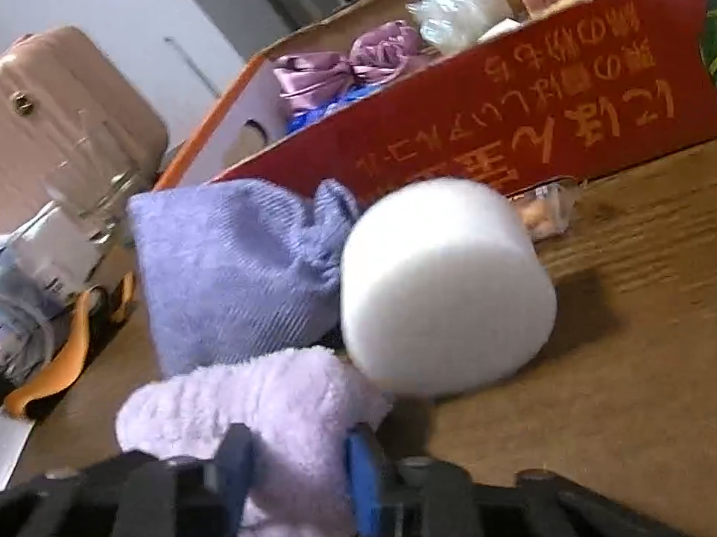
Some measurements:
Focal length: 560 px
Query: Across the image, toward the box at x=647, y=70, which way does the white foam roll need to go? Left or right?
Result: Right.
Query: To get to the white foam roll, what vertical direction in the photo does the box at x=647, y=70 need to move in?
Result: Down.
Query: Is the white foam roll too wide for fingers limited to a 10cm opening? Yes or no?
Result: No.
